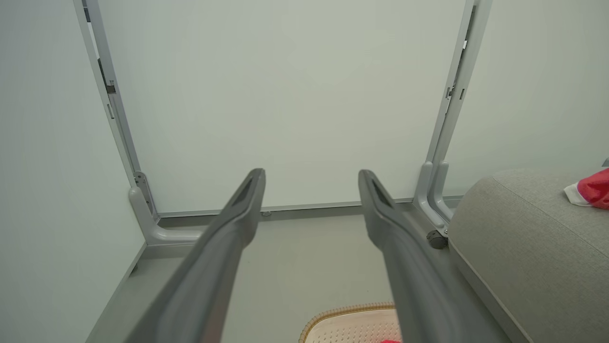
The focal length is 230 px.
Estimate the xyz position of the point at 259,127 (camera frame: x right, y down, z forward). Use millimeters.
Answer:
(-135, -111, 692)

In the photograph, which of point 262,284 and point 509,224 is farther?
point 262,284

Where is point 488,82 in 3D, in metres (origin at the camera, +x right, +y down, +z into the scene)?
(0.596, -0.268, 0.737)

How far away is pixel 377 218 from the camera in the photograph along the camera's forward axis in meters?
0.082

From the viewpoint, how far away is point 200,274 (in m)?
0.061

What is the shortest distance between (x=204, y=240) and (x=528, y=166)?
1.277m

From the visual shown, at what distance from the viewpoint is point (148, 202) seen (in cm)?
73.2

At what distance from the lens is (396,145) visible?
0.790m

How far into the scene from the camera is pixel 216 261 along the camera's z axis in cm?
6.6

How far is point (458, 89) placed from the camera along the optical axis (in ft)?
2.408

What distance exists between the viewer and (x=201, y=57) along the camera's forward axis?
589mm

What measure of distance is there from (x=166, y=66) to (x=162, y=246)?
0.507 metres

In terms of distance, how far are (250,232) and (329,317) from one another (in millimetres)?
435

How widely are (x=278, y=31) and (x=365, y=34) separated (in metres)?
0.233

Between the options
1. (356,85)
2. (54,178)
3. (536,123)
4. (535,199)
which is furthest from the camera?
(536,123)

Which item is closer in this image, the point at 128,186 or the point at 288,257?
the point at 128,186

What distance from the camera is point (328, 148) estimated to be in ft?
2.480
